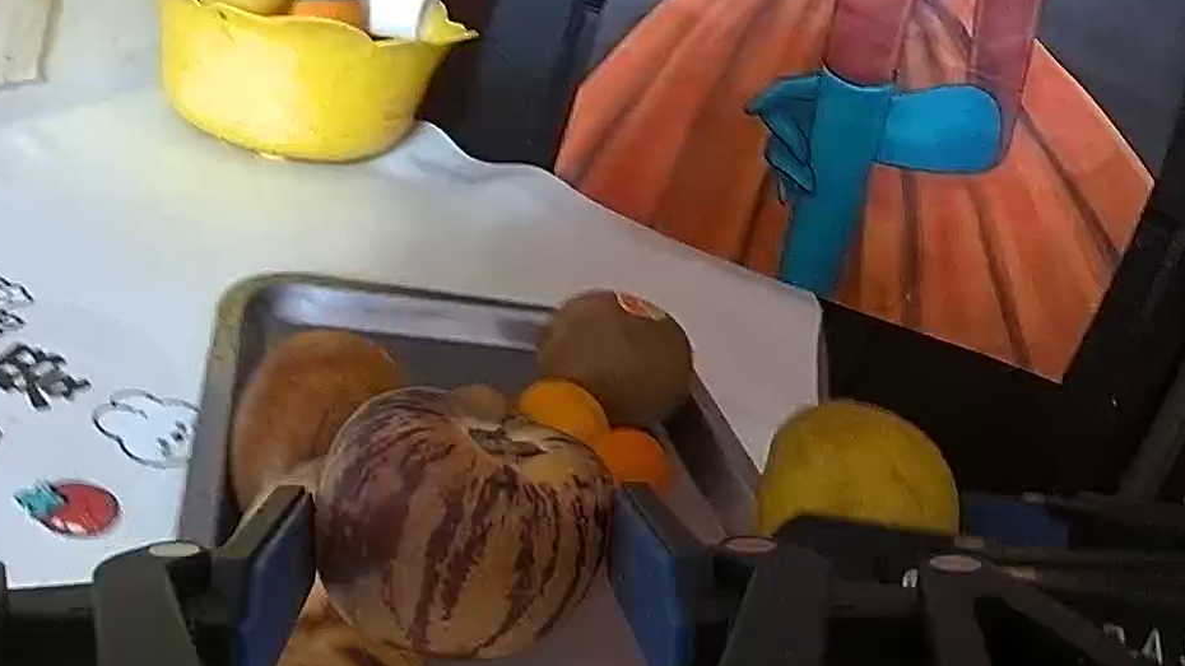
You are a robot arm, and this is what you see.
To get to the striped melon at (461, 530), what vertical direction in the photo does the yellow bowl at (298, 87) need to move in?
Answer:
down
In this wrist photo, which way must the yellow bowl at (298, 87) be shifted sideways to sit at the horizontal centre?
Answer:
right
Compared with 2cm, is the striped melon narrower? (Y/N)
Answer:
N
